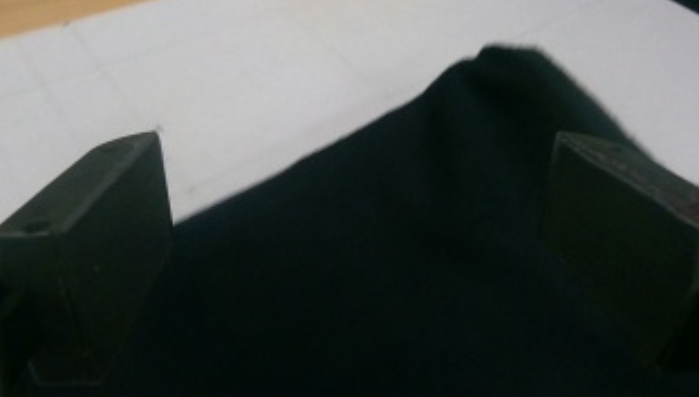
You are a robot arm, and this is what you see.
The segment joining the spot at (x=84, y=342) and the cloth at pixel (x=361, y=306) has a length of 125 millimetres.
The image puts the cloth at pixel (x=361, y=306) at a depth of 186 millimetres.
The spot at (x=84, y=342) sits 71 millimetres from the camera.
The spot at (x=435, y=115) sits 256 millimetres from the camera.
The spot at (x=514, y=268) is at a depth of 203 millimetres.
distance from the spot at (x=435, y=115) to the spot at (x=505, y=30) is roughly 125 millimetres
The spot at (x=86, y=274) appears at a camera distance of 72 millimetres.
